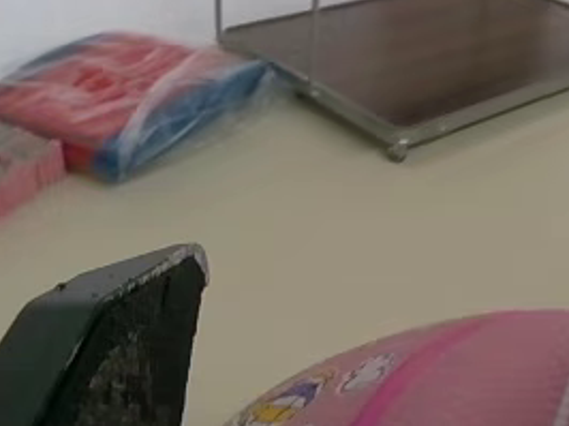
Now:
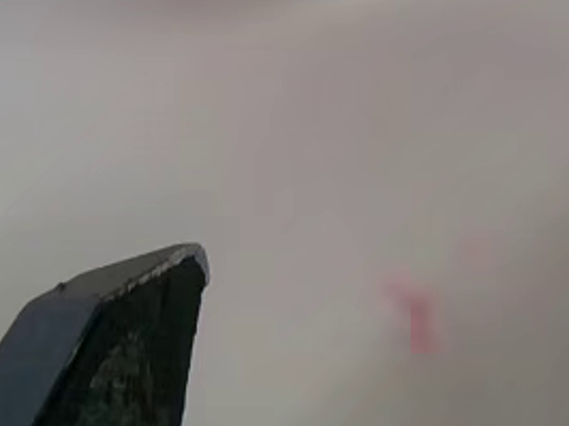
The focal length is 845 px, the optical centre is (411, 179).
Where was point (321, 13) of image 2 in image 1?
out of view
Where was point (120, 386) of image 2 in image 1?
on the gripper
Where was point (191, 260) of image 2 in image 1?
on the gripper
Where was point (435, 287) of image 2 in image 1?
out of view
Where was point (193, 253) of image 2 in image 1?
on the gripper
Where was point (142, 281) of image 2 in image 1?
on the gripper
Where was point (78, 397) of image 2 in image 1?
on the gripper
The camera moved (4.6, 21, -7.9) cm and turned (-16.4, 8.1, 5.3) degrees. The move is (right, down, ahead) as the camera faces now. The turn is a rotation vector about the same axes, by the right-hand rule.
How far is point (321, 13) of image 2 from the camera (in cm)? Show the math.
In image 1: out of view, so can't triangulate
Depth by eye ≈ 26.4 cm
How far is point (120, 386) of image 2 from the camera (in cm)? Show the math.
In image 1: it moves with the camera, so can't triangulate
Depth by eye ≈ 7.4 cm
